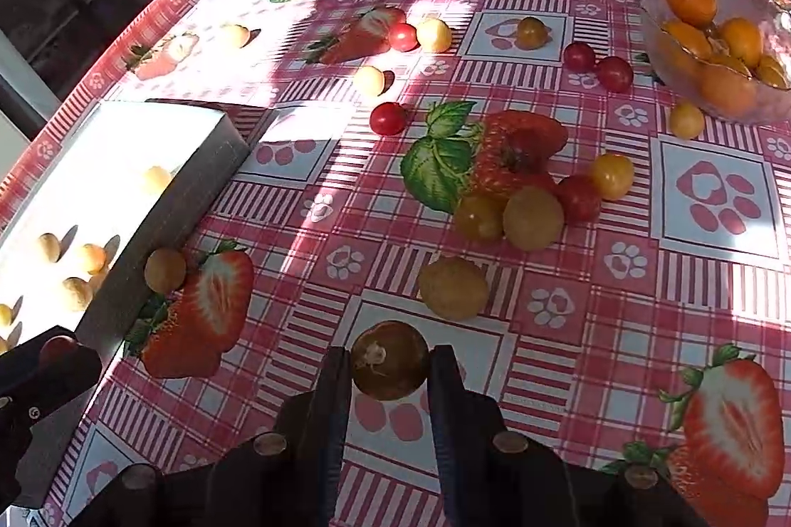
From the counter @ (719, 206), how far is the brown round fruit @ (387, 360)?
Around 17.5 centimeters.

how wide would u say the brown round fruit @ (387, 360) is
That'd be about 2.1 centimeters.

Say the depth of the brown round fruit @ (387, 360).
About 11.6 centimeters from the camera.

